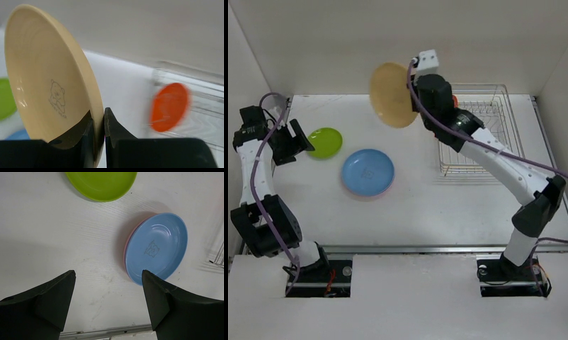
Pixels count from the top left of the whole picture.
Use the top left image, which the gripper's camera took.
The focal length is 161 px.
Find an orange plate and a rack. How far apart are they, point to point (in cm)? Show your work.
Orange plate: at (169, 106), depth ≈ 42.2 cm
Rack: at (211, 113), depth ≈ 54.1 cm
Gap in the image plane ≈ 19.6 cm
Depth gap = 54.1 − 42.2 = 11.9 cm
Straight-line distance = √(gap in the image plane² + depth gap²) = √(19.6² + 11.9²) = 22.9 cm
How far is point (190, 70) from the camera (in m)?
0.576
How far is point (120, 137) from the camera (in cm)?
7.9
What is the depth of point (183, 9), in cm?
40.1
